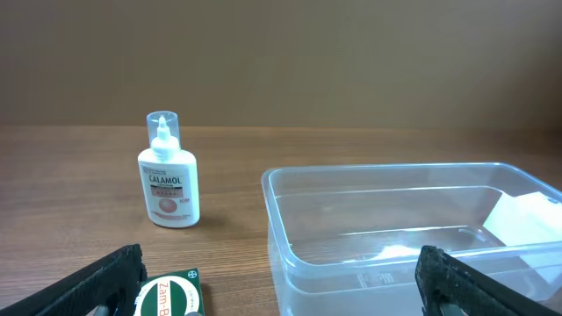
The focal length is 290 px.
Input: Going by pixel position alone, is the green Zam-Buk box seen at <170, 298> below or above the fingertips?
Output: below
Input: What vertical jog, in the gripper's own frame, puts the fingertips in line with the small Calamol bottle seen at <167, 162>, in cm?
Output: down: 6.1 centimetres
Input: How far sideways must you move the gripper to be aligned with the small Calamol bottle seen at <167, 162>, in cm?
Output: left: 11.8 centimetres
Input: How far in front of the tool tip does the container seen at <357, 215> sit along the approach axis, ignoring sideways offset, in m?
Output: 0.212 metres
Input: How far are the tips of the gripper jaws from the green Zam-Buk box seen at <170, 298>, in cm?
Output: 18.7 centimetres
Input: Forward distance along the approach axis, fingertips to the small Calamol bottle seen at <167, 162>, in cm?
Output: 19.1 centimetres
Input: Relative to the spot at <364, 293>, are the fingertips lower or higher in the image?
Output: higher
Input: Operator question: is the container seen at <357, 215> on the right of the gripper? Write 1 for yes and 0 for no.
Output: 1
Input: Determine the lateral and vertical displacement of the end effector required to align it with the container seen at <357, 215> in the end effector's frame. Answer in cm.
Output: right: 9.3 centimetres, then down: 14.3 centimetres
